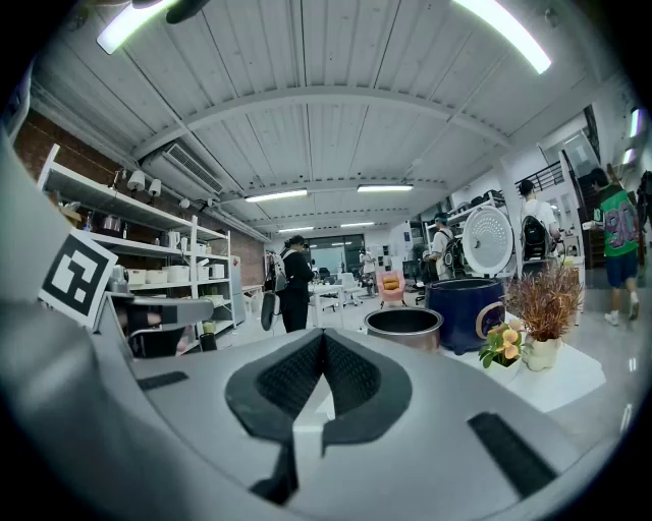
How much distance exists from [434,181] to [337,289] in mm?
3482

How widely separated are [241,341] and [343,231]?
164.06 inches

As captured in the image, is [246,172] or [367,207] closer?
[246,172]

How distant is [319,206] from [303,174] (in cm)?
152.7

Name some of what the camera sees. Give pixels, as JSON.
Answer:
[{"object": "cooker", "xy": [466, 310]}]

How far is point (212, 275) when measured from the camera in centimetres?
238.8

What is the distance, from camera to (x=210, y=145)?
160.3cm

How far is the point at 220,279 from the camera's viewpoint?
2419mm

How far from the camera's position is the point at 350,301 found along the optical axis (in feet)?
13.656

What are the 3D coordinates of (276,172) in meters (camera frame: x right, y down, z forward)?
(-0.900, -1.542, 2.577)

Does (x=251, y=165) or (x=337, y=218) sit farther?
(x=337, y=218)

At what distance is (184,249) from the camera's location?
174.8 cm

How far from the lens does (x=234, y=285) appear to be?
2.915 meters

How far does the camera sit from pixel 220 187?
230.9 cm

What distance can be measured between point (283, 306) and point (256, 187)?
8.637 ft

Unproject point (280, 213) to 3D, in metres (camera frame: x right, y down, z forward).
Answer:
(-1.355, -1.292, 4.488)

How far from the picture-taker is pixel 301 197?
12.057 feet

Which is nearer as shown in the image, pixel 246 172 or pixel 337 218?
pixel 246 172
